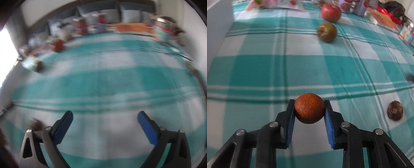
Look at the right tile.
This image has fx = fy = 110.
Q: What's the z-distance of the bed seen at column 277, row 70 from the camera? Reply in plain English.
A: The depth is 0.18 meters.
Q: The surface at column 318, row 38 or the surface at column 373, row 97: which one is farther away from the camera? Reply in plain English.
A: It's the surface at column 318, row 38.
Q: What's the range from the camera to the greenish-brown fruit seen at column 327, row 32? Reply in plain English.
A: 0.23 meters.
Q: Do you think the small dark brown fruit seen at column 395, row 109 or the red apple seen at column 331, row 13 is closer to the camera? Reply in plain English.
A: Closer: the small dark brown fruit
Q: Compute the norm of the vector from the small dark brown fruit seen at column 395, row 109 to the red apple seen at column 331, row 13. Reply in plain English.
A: Close to 0.30 meters.
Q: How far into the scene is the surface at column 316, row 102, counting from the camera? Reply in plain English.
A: Close to 0.10 meters.
